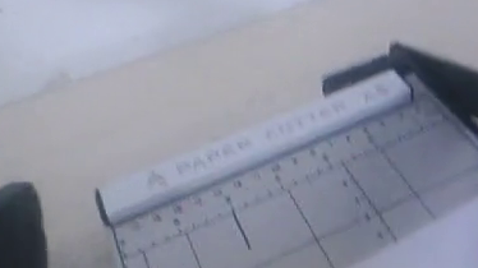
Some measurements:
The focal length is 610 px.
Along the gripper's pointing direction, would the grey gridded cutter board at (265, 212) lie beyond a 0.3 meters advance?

no

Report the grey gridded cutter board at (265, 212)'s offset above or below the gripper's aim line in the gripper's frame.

down: 0.085 meters

